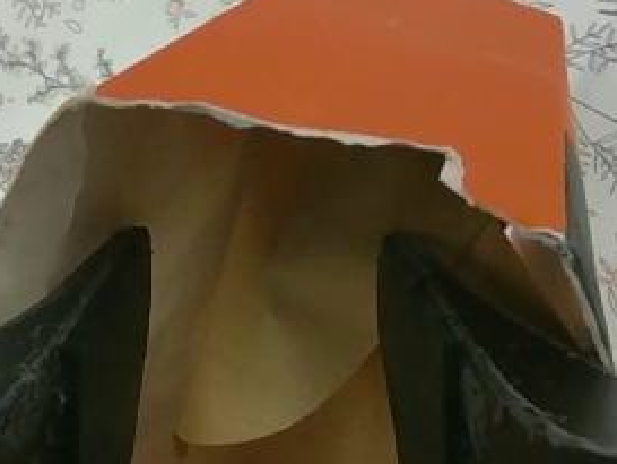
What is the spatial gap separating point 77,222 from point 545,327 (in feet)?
0.212

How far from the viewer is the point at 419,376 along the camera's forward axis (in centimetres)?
11.4

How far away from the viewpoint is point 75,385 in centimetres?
9.5

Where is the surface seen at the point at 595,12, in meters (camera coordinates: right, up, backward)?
(0.112, 0.086, -0.343)

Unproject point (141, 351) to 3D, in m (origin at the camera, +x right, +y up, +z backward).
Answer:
(-0.026, -0.019, -0.141)

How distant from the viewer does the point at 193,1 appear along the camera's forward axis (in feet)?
1.336

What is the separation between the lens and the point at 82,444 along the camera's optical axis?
0.098m

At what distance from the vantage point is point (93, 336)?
10.5cm

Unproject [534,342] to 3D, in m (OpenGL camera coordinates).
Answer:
(0.024, -0.012, -0.098)

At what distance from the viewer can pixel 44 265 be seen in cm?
12.2

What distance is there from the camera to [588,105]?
341mm

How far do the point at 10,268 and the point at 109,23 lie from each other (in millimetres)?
327

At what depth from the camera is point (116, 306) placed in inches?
4.69

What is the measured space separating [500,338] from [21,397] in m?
0.051

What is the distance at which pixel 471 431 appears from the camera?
87 millimetres
